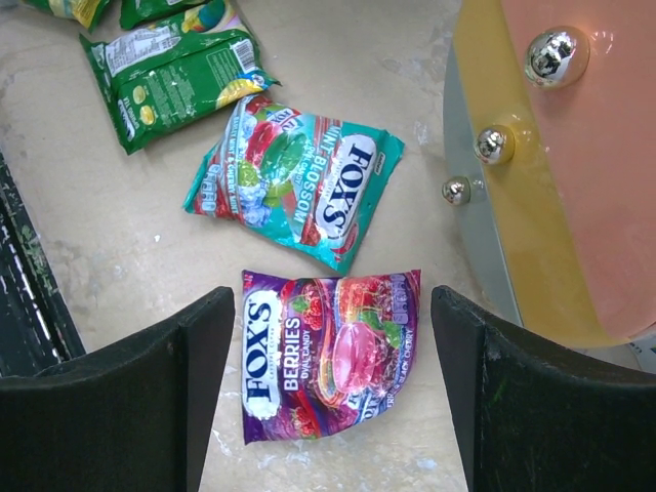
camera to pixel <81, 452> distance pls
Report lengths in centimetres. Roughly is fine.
6 cm or so.
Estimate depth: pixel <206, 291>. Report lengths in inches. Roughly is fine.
14 in or so.
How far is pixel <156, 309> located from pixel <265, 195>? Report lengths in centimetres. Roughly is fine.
14 cm
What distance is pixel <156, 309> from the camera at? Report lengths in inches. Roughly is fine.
Somewhere near 14 in.
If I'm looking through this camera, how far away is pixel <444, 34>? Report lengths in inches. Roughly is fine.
Looks like 16 in.
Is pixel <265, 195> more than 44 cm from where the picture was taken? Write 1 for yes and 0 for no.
0
